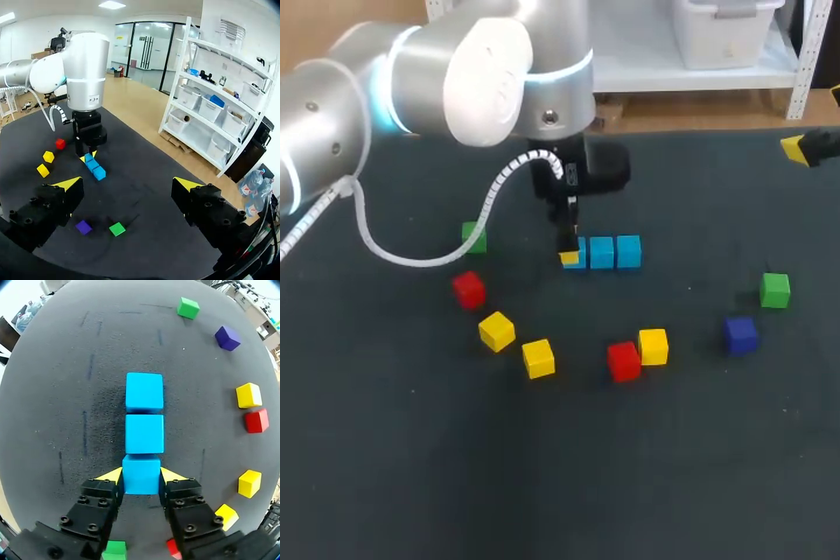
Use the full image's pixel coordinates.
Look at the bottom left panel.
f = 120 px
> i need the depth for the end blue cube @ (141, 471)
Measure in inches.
4 in
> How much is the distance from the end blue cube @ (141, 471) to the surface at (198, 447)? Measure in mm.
75 mm
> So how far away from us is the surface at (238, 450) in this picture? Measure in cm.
13 cm
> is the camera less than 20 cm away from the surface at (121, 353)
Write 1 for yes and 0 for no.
1
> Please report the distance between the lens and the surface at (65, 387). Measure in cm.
12 cm
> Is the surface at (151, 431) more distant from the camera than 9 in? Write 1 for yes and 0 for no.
0
